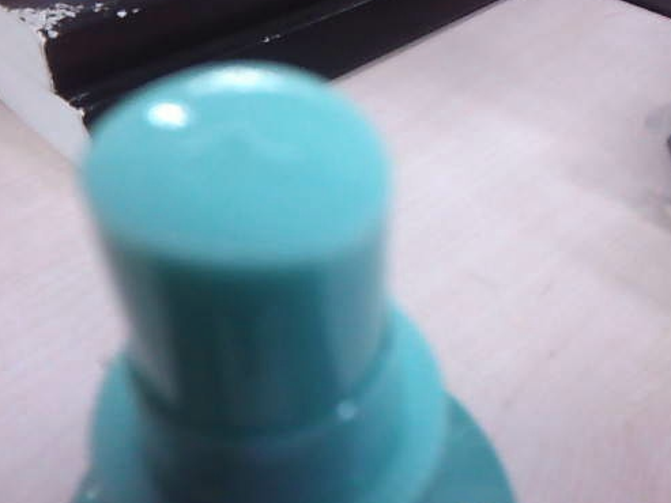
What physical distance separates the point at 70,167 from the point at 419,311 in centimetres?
12.3

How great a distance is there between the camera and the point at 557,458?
0.14 meters

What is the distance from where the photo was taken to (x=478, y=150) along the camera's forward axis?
225 mm

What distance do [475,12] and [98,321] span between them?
0.23 m

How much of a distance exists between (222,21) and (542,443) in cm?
16.9

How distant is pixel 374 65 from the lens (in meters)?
0.26

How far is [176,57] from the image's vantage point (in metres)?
0.20

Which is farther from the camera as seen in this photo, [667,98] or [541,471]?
[667,98]

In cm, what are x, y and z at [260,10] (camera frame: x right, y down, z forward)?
(-2.7, -8.8, 22.5)

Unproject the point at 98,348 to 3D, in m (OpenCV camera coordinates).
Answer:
(-0.059, 0.024, 0.161)

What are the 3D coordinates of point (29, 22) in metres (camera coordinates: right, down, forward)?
(-0.085, -0.064, 0.178)

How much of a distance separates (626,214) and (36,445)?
0.18 meters

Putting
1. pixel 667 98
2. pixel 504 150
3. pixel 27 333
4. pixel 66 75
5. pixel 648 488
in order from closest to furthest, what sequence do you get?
pixel 648 488, pixel 27 333, pixel 66 75, pixel 504 150, pixel 667 98

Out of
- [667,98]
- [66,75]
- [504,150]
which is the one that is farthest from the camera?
[667,98]

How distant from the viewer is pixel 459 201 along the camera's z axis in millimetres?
205

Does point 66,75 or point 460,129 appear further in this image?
point 460,129

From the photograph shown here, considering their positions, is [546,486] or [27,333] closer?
[546,486]

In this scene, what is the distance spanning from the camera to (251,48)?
219 millimetres

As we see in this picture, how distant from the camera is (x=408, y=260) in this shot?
0.18 m

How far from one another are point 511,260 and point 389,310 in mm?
51

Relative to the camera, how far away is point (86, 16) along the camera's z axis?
184 millimetres

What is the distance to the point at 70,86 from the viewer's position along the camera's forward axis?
0.617ft
